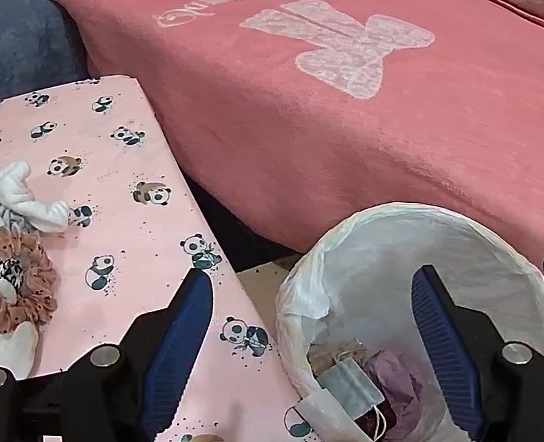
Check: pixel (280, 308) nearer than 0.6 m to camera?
Yes
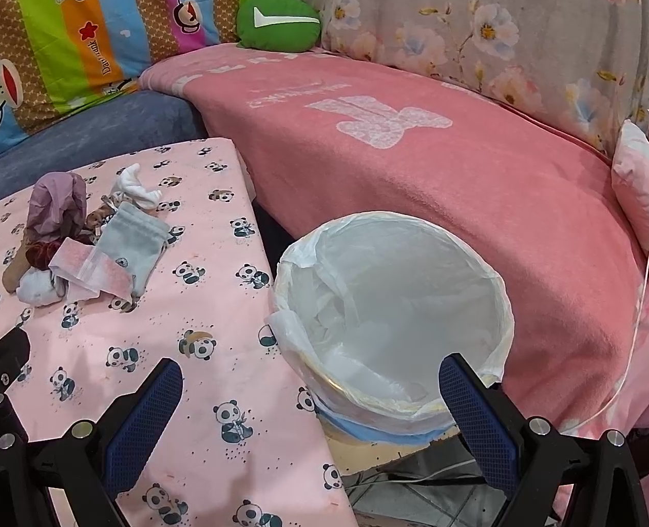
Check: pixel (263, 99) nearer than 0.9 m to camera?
Yes
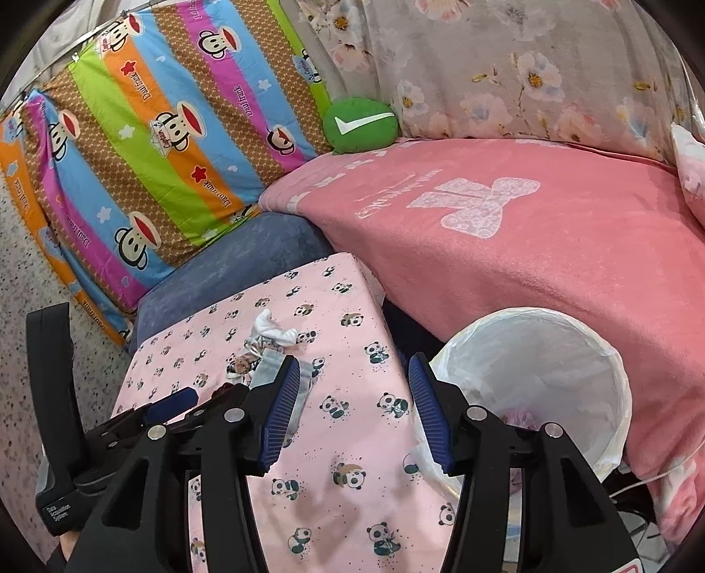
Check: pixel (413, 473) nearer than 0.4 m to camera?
Yes
